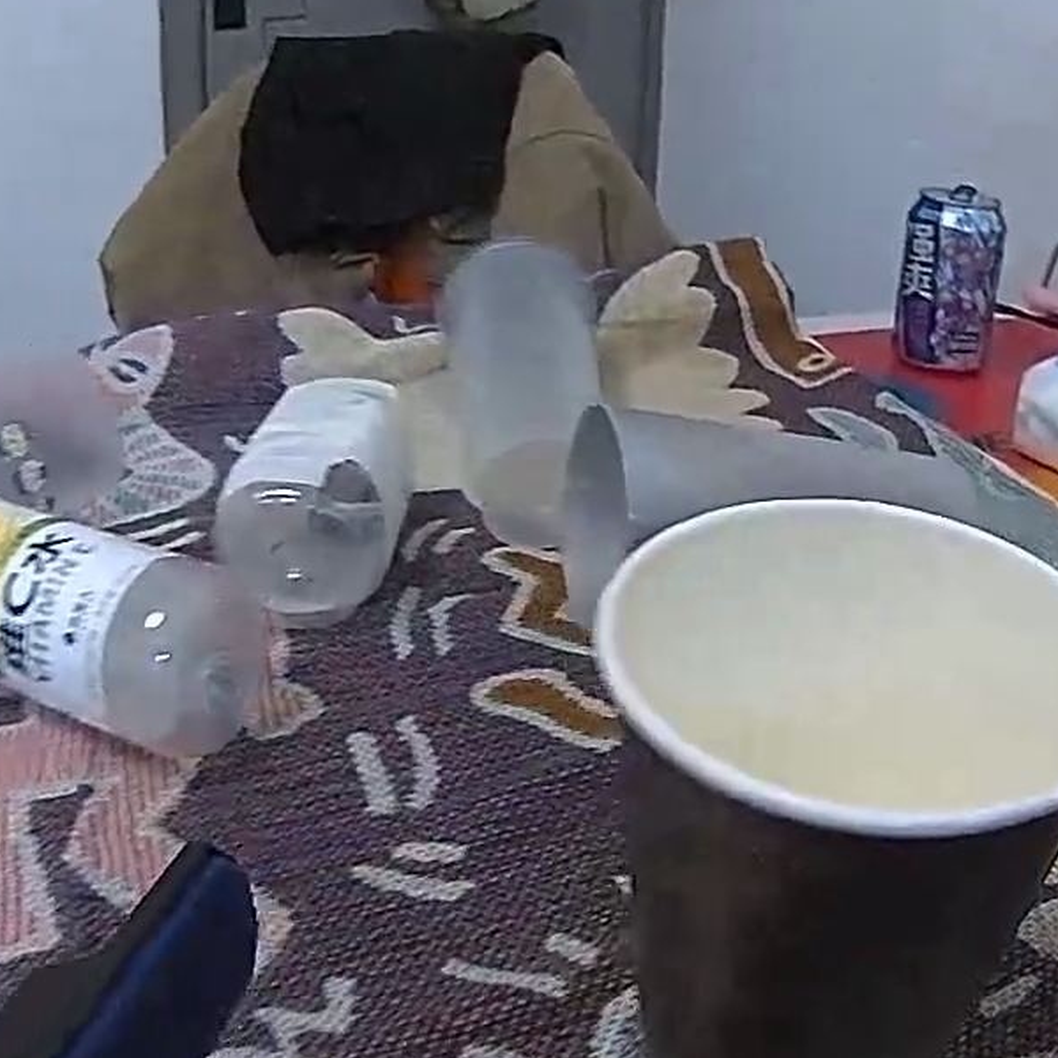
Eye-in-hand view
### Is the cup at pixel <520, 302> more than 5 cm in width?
yes

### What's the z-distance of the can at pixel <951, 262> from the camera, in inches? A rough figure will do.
The camera is 25 in from the can at pixel <951, 262>.

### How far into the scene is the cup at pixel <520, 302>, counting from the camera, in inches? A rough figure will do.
It's 21 in away.

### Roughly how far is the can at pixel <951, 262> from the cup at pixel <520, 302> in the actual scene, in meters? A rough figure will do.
That's roughly 0.28 m.

